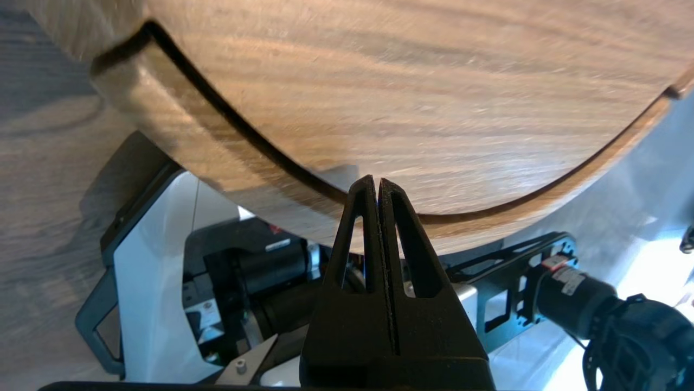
The spot at (x=58, y=295) is how far from the camera in centimetres?
=> 71.3
What's the straight distance from the spot at (x=159, y=256) over to the spot at (x=45, y=167) in centimetres?
=> 34.9
Which is further into the scene, the spot at (x=42, y=112) or the spot at (x=63, y=302)?
=> spot at (x=63, y=302)
Is the spot at (x=45, y=167) or is the spot at (x=482, y=259) the farther one from the camera?
=> spot at (x=45, y=167)
Identify the one closer to the camera: the spot at (x=154, y=372) or the spot at (x=159, y=256).
=> spot at (x=159, y=256)
